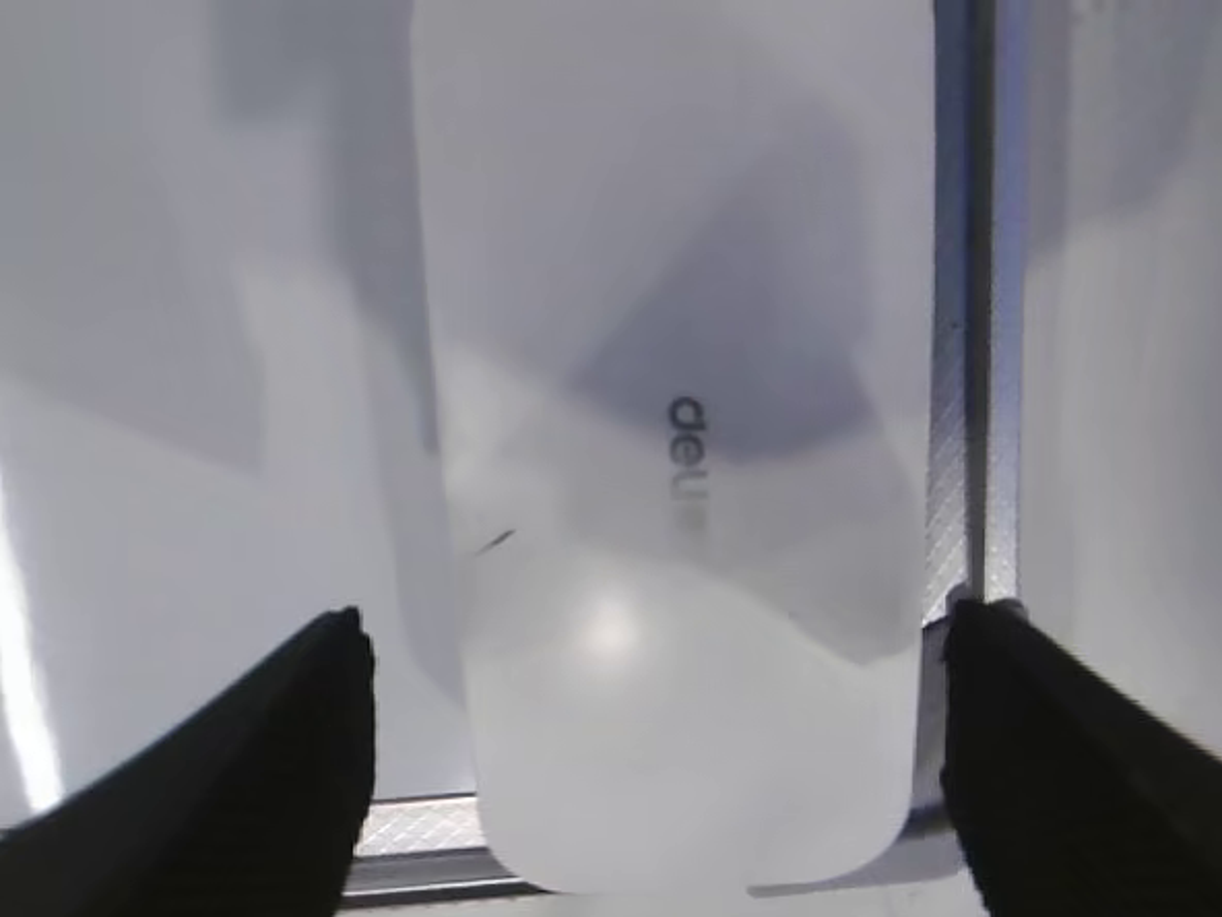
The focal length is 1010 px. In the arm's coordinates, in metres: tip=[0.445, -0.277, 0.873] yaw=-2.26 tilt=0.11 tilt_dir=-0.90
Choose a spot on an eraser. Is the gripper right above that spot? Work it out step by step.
Eraser: at (673, 412)
Going straight down, the gripper lands at: (651, 624)
Offset right in the image ≈ 0.002 m
Offset up in the image ≈ 0.029 m
Image right, in the arm's axes = (cos(yaw), sin(yaw)) = (cos(-2.26), sin(-2.26)) = (-0.636, -0.772)
Image up, in the arm's axes = (-sin(yaw), cos(yaw)) = (0.772, -0.636)
Move = offset right × image right + offset up × image up = 0.002 × (-0.636, -0.772) + 0.029 × (0.772, -0.636) = (0.021, -0.020) m
Target = tip + move = (0.445, -0.277) + (0.021, -0.020) = (0.466, -0.297) m
Distance to move = √(0.021² + (-0.020)²) = 0.029 m
Lined up (within 0.02 m)? 0.029 ≥ 0.02, so no
